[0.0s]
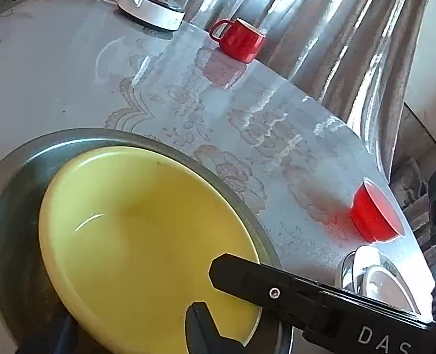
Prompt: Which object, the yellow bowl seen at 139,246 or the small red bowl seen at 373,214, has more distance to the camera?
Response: The small red bowl

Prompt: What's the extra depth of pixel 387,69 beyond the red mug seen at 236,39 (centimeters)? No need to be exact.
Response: 111 cm

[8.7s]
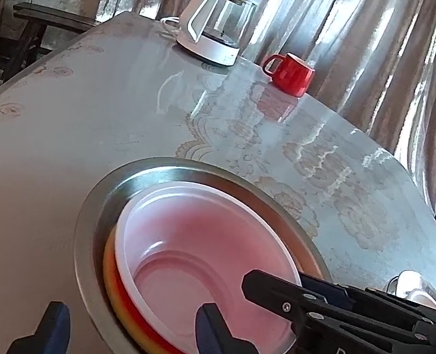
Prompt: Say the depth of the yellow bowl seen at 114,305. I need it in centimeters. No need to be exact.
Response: 12 cm

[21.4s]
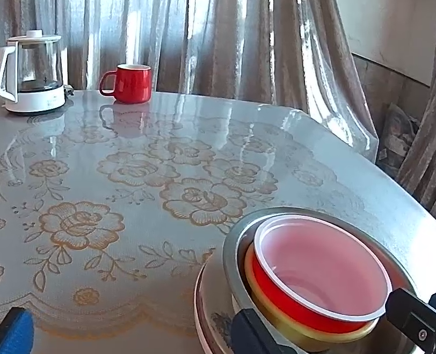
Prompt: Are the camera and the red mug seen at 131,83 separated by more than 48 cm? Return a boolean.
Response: True

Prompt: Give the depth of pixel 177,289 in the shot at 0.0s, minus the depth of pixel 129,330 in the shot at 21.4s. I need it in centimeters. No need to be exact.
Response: -6 cm

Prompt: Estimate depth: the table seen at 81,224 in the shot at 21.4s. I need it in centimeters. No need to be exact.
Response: 32 cm

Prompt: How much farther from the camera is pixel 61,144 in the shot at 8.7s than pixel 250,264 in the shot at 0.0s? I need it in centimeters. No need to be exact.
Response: 11 cm

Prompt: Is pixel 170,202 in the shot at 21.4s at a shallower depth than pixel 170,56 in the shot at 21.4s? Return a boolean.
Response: True

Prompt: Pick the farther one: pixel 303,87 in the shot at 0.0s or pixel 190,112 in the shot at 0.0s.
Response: Pixel 303,87 in the shot at 0.0s

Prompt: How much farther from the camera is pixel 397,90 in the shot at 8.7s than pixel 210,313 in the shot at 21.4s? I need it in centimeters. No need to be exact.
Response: 149 cm

